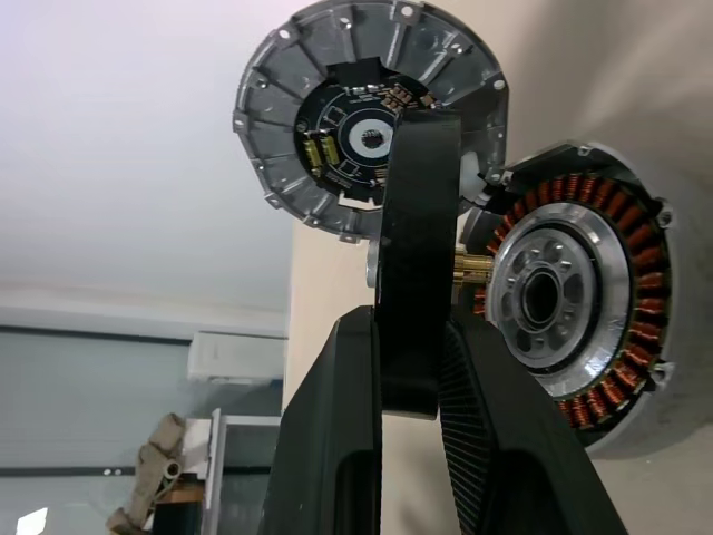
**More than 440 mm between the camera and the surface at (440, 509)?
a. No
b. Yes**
a

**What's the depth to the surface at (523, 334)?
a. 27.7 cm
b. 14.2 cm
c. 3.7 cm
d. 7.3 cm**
b

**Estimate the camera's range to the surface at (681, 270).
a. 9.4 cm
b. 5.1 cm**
a

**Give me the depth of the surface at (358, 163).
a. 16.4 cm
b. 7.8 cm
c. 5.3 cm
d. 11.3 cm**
a

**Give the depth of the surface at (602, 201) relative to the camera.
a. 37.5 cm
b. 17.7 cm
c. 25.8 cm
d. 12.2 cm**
d

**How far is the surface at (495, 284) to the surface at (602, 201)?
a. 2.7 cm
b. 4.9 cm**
b

